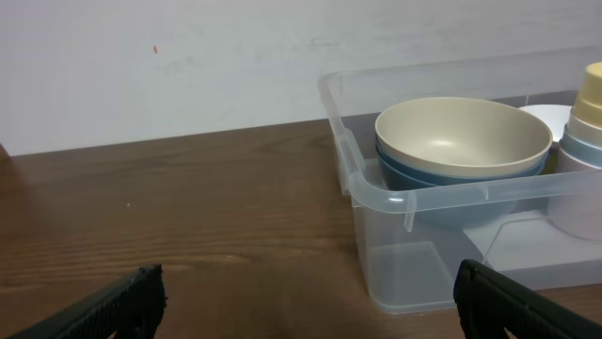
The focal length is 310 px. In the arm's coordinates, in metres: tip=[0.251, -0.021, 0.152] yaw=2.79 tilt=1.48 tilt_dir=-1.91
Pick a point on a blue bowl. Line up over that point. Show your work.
Blue bowl: at (415, 173)
Going straight down, the gripper lands: below the image
Error right in the image ≈ 0.100 m
Error up in the image ≈ 0.183 m
Image right, in the arm's axes = (cos(yaw), sin(yaw)) = (cos(2.79), sin(2.79)) = (-0.939, 0.344)
Image up, in the arm's axes = (-sin(yaw), cos(yaw)) = (-0.344, -0.939)
Move = error right * image right + error up * image up = 0.100 * (-0.939, 0.344) + 0.183 * (-0.344, -0.939) = (-0.157, -0.137) m
New position = tip + move = (0.251, -0.021) + (-0.157, -0.137) = (0.094, -0.158) m
Distance to move = sqrt((-0.157)^2 + (-0.137)^2) = 0.208 m
Lined up before moving (within 0.02 m)? 0.208 >= 0.02, so no
